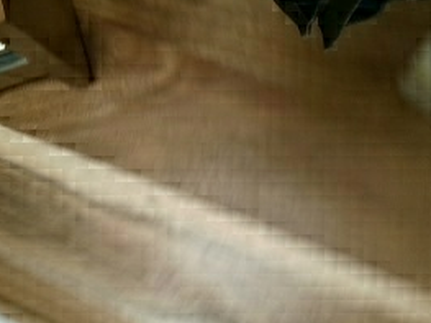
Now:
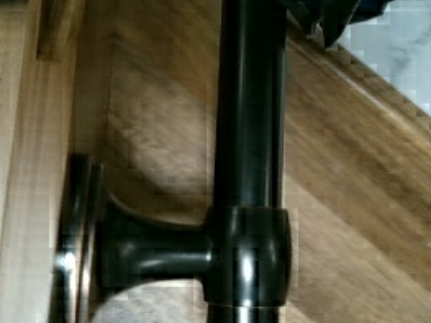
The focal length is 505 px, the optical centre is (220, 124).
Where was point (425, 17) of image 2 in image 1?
out of view
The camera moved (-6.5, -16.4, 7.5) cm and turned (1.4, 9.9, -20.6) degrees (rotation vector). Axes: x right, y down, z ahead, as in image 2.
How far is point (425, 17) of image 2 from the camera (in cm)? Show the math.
In image 1: out of view, so can't triangulate
Depth by eye: about 25.3 cm
